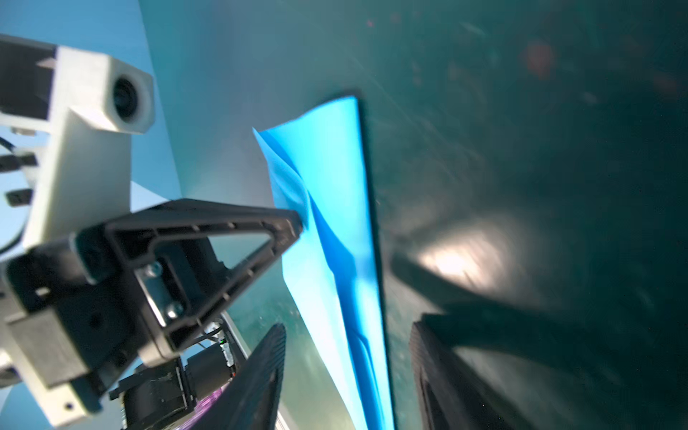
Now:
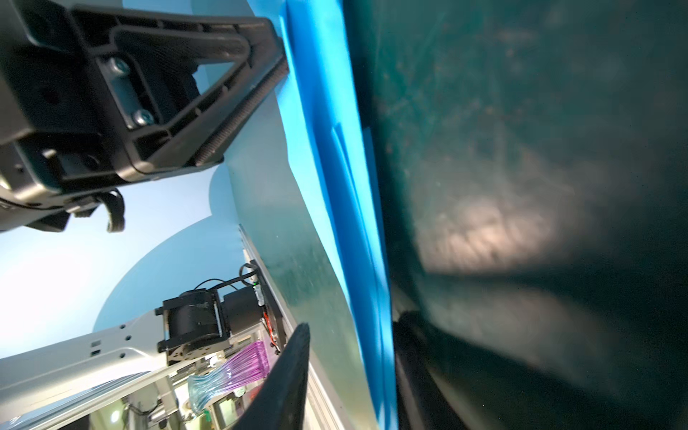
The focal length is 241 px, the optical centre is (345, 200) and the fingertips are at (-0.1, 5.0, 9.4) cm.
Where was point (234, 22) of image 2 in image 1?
[261, 217]
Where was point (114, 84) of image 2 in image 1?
[148, 286]
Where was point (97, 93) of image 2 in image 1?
[133, 299]
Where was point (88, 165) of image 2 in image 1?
[118, 364]
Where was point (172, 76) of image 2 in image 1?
[191, 246]
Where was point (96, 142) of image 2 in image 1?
[126, 339]
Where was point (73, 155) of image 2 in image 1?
[108, 363]
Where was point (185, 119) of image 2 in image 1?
[214, 305]
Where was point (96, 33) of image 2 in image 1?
[132, 240]
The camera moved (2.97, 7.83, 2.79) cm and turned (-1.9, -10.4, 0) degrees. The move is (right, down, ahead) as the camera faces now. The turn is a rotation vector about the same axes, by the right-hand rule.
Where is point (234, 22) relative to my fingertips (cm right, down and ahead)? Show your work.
Match in image 1: (261, 217)
Lens distortion: small
Without the rotation = (261, 217) rotated by (1.9, 10.4, 0) degrees = (308, 208)
Disparity in y = 208 - 22 = 186 px
Pixels from centre = 208 - 200 = 8 px
Depth = (focal length * move down - pixels from centre * move ahead) / disparity = (241 * 7.83 - 8 * 2.79) / 186 = (1887.03 - 22.32) / 186 = 1864.71 / 186 = 10.0 cm
Right of the camera: about -4.7 cm
Down from the camera: about -6.9 cm
From the fingertips = (right, down, depth) - fingertips = (-4.7, -6.9, 10.0) - (-0.1, 5.0, 9.4) = (-4.6, -11.9, 0.6) cm
Between the fingers? no
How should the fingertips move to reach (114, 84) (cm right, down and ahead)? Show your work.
Match in image 1: (148, 286)
Lens distortion: small
Without the rotation = (148, 286) rotated by (1.9, 10.4, 0) degrees = (214, 268)
Disparity in y = 268 - 84 = 184 px
Pixels from centre = 268 - 200 = 68 px
Depth = (focal length * move down - pixels from centre * move ahead) / disparity = (241 * 7.83 - 68 * 2.79) / 184 = (1887.03 - 189.72) / 184 = 1697.31 / 184 = 9.2 cm
Right of the camera: about -8.9 cm
Down from the camera: about -4.2 cm
From the fingertips = (right, down, depth) - fingertips = (-8.9, -4.2, 9.2) - (-0.1, 5.0, 9.4) = (-8.8, -9.2, -0.2) cm
Between the fingers? no
